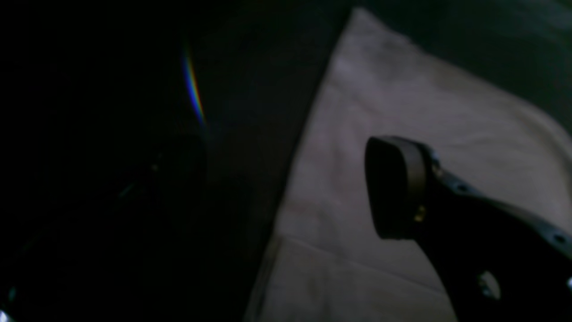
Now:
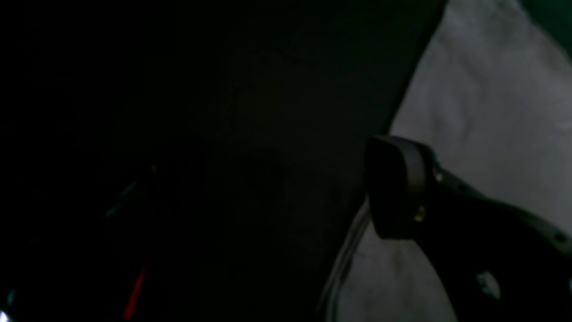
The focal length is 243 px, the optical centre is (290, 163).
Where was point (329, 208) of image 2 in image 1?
[243, 243]
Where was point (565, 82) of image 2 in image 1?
[453, 106]
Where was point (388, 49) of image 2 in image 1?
[285, 95]
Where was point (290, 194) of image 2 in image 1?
[204, 235]
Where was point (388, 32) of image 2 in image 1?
[284, 80]
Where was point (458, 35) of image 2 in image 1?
[347, 77]
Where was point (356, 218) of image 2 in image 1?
[269, 250]
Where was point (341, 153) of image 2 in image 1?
[251, 190]
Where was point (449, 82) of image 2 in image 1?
[344, 118]
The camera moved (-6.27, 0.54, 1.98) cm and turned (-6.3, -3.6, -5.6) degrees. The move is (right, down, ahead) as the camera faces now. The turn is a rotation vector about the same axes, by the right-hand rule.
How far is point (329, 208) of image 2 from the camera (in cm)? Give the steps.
In image 1: (243, 243)
Lens distortion: small
With the camera's turn undone = (243, 243) rotated by (6.3, 3.6, 5.6) degrees = (254, 210)
Shift in x = 254 − 329 = -75 px
Pixels from centre = 254 − 290 = -36 px
Depth = (focal length × move right − pixels from centre × move ahead) ÷ shift = (243 × (-6.27) − (-36) × 1.98) ÷ (-75) = (-1523.61 − (-71.28)) ÷ (-75) = -1452.33 ÷ (-75) = 19.4 cm
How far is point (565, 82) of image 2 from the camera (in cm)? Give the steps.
In image 1: (453, 106)
Lens distortion: too large to triangulate
Depth by eye ≈ 22.9 cm
